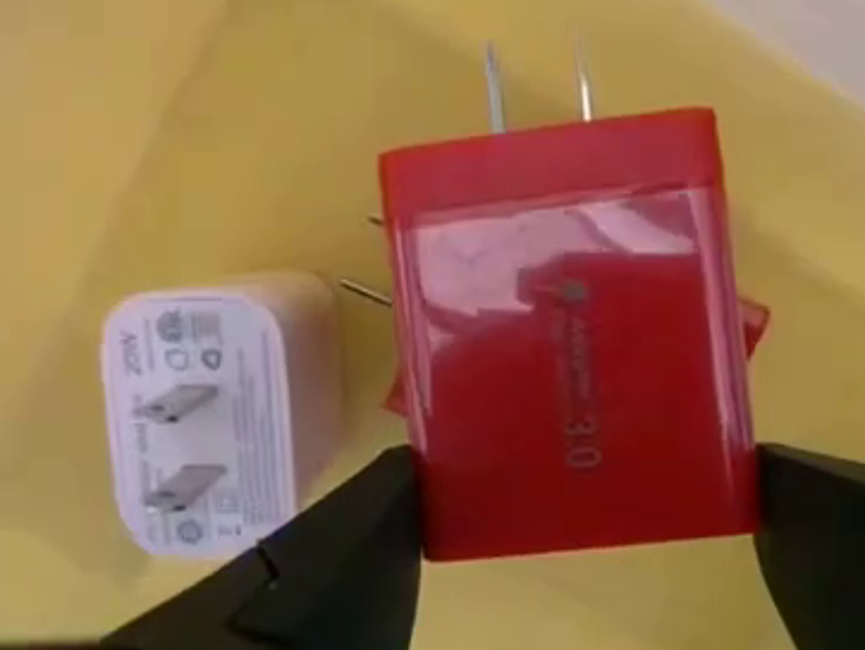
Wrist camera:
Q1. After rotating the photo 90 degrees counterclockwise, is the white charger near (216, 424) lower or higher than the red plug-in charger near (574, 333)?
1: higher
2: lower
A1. 2

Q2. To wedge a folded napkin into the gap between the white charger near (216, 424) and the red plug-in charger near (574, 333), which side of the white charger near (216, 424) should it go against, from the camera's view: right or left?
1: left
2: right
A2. 2

